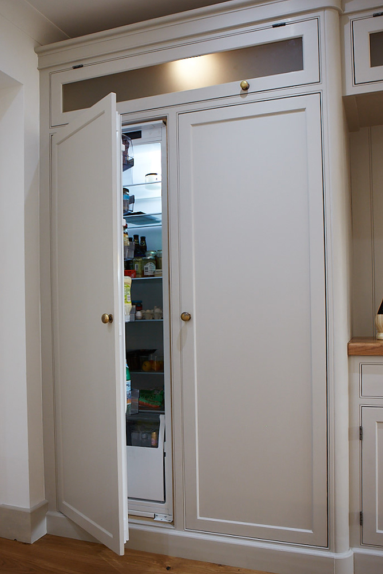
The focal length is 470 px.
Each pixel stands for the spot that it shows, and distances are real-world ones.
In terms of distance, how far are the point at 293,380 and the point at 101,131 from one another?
1.33 meters

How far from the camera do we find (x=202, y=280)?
6.98 feet

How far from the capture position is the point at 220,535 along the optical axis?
6.89ft

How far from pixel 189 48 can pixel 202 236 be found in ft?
2.84

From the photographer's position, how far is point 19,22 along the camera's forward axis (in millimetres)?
2291

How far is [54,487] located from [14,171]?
1.60 meters

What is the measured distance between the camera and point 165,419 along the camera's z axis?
7.40ft

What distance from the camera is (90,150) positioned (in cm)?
206

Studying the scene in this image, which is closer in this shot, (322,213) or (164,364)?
(322,213)

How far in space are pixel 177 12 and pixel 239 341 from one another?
65.9 inches

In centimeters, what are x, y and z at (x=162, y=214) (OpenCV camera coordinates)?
(-14, -34, 222)

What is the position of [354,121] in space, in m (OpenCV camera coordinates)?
(0.79, -0.81, 2.31)

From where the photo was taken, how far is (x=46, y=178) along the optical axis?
2427 millimetres

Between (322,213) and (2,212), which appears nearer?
(322,213)

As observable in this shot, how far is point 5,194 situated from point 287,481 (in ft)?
6.22

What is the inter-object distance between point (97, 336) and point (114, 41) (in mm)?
1422

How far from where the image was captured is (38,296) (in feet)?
7.97

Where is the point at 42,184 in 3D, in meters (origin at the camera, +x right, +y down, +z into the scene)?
(-0.77, -0.53, 2.43)

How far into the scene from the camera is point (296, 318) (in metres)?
1.99

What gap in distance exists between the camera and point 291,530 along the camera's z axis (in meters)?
1.99
